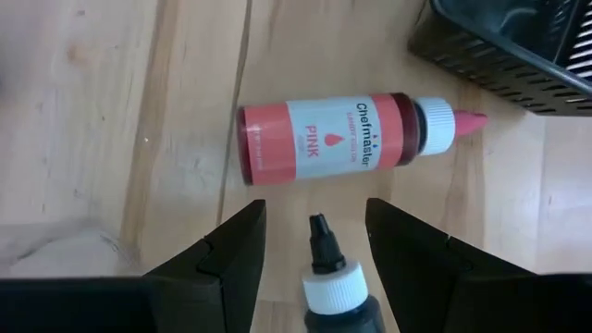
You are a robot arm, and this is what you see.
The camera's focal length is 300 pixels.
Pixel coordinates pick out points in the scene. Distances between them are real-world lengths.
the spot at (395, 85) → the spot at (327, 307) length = 4.6 in.
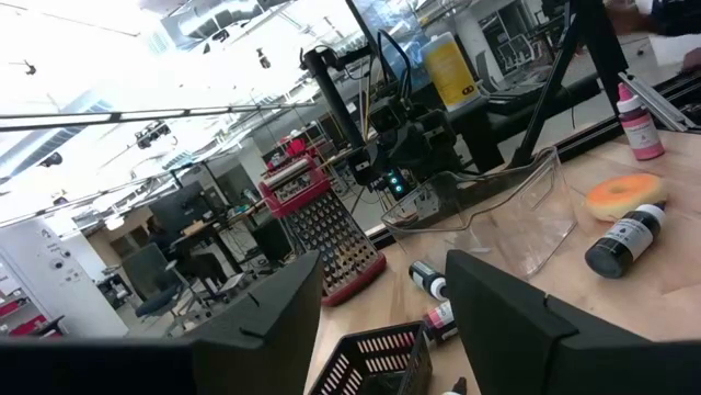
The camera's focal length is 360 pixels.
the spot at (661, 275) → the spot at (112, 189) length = 212.2 in.
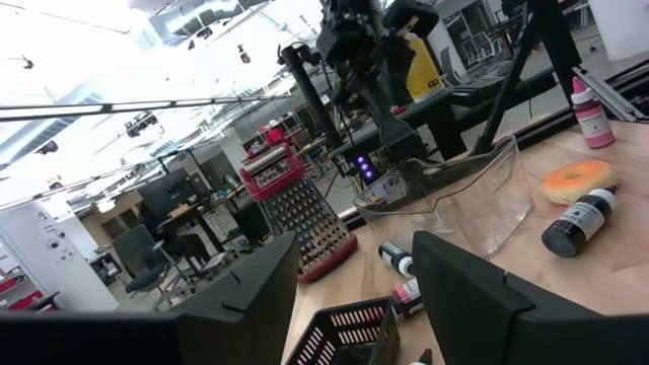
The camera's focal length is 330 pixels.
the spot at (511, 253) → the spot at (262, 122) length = 192.2 in.
